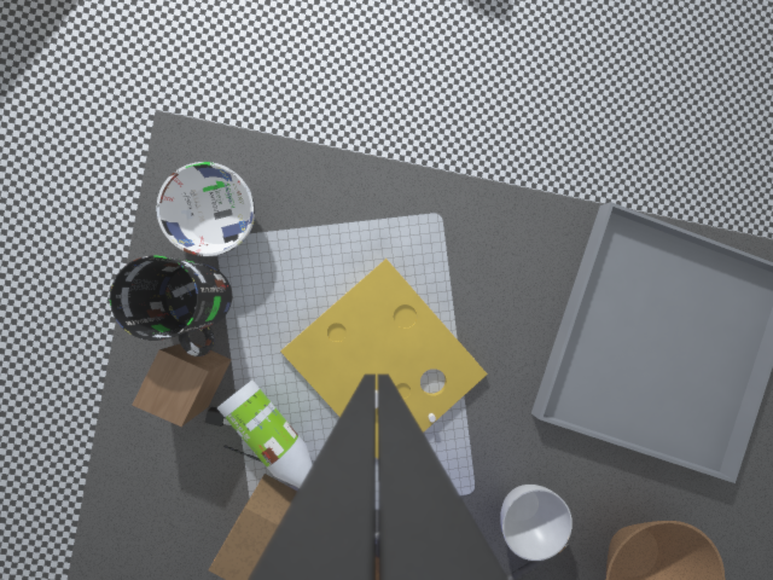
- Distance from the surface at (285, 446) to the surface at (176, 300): 9.3 inches
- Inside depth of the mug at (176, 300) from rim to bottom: 3.4 inches
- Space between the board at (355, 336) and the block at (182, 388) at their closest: 2.7 inches
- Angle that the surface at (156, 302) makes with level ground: 88°
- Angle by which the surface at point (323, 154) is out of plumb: 90°
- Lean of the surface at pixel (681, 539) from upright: 42°
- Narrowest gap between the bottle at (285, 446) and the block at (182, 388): 0.8 inches
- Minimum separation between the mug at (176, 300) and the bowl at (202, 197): 0.4 inches
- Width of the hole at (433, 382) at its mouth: 1.4 inches
